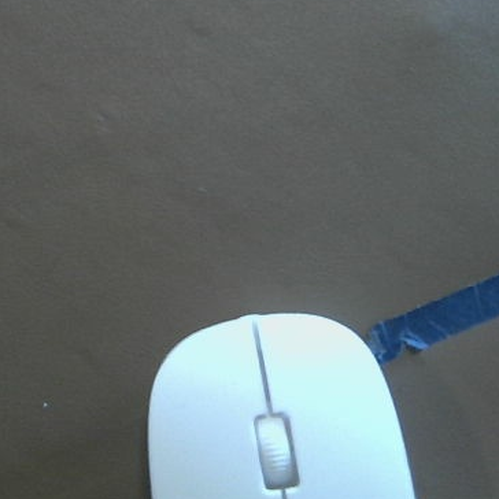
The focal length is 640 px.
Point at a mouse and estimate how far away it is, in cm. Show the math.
Location: (273, 421)
Opposite edges: (148, 415), (396, 415)
Size in pixels = 396 - 148 = 248 px
Real size ≈ 5.4 cm
Distance = focal length × real size / size in pixels = 640 × 5.4 / 248 = 13.9 cm
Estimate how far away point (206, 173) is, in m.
0.161
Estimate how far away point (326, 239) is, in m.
0.160
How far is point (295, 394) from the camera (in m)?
0.139
